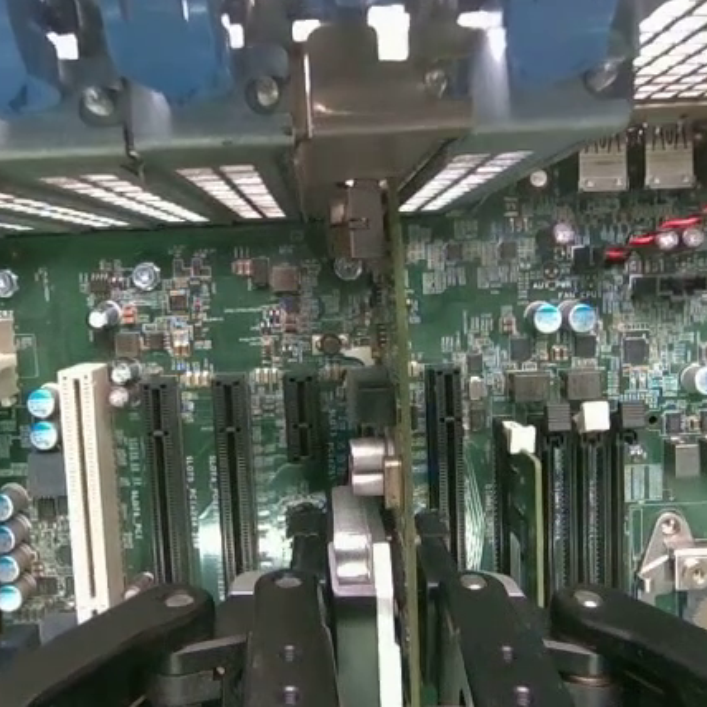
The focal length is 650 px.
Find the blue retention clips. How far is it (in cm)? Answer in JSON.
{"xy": [157, 4], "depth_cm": 6.4}
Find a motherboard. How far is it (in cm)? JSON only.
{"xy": [215, 311], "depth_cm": 18.8}
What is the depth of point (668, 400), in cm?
19.1
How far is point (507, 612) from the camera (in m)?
0.092
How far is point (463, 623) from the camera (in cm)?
9.0
